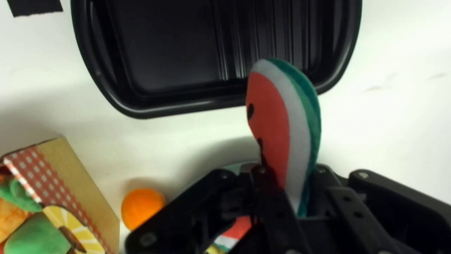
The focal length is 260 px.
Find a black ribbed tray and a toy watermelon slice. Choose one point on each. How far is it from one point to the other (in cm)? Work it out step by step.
Black ribbed tray: pixel (169, 49), depth: about 26.4 cm
Toy watermelon slice: pixel (273, 116), depth: about 13.5 cm
Gap across the image: about 11.1 cm
Depth gap = 26.4 - 13.5 = 12.9 cm
Total distance = sqrt(gap across the image^2 + depth gap^2) = sqrt(11.1^2 + 12.9^2) = 17.0 cm
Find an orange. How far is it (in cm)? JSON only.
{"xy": [142, 208], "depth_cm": 30.0}
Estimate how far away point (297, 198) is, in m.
0.129
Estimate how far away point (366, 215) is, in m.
0.089
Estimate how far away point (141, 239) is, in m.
0.084
